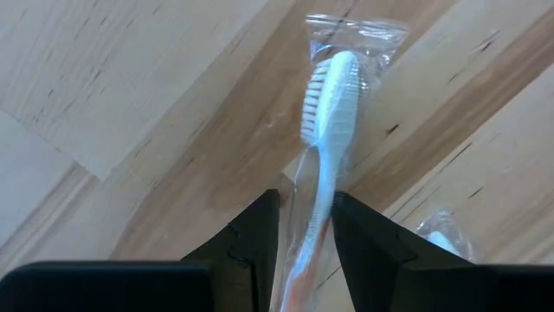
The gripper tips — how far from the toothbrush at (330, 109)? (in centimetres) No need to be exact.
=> About 4 cm straight-line.
